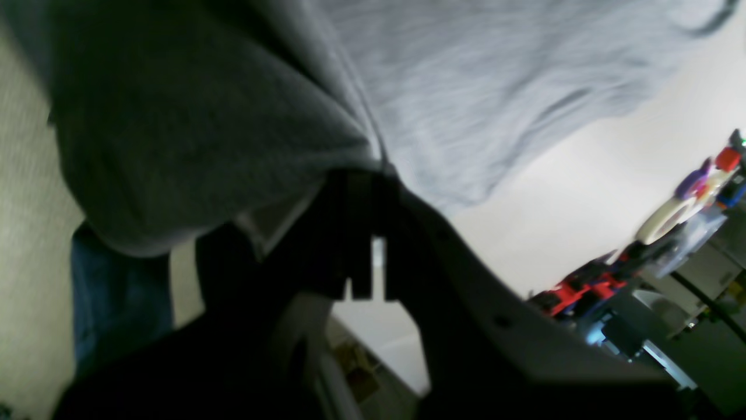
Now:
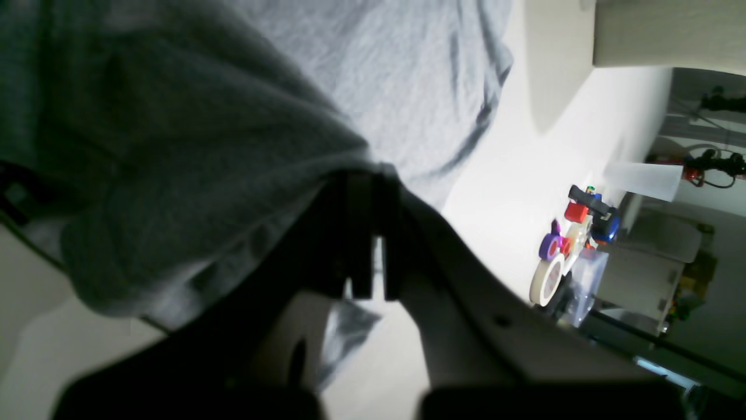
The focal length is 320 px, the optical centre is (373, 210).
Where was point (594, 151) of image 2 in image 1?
out of view
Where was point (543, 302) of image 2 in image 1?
[649, 240]
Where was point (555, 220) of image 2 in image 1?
[708, 159]
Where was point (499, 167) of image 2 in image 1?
[724, 53]
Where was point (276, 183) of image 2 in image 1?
moved
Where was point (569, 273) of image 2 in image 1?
[683, 223]
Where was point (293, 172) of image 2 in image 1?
moved
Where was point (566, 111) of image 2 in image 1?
out of view
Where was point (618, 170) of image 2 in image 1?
out of view
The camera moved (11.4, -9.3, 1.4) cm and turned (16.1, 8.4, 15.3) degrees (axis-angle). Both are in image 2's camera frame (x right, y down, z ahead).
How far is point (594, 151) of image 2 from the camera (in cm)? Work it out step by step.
In image 1: out of view, so can't triangulate
Depth by eye ≈ 74.1 cm
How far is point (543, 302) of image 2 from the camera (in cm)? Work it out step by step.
In image 1: (649, 240)
Lens distortion: small
Corrected for the turn = (649, 240) rotated by (-16.1, -8.4, -15.3) degrees = (593, 261)
Parallax in x = 593 - 543 = 50 px
Pixels from centre = 593 - 373 = 220 px
Depth = (focal length × move right - pixels from centre × move ahead) / parallax = (320 × 11.4 - 220 × 1.4) / 50 = (3648 - 308) / 50 = 3340 / 50 = 66.8 cm
